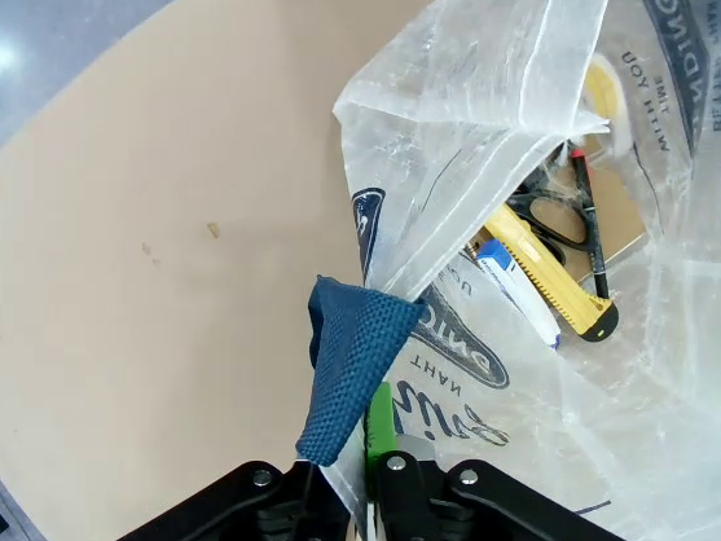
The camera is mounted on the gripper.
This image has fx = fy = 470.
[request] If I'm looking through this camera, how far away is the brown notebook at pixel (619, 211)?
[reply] 11.9 inches
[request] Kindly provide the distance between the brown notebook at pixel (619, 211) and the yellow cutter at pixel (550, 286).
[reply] 3.4 inches
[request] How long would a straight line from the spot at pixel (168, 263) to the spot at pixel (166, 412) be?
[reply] 4.9 inches
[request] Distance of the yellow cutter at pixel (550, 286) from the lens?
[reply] 11.3 inches
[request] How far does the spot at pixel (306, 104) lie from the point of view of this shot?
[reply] 13.5 inches
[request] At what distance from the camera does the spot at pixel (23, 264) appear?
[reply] 13.6 inches
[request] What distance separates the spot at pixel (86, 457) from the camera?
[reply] 14.2 inches
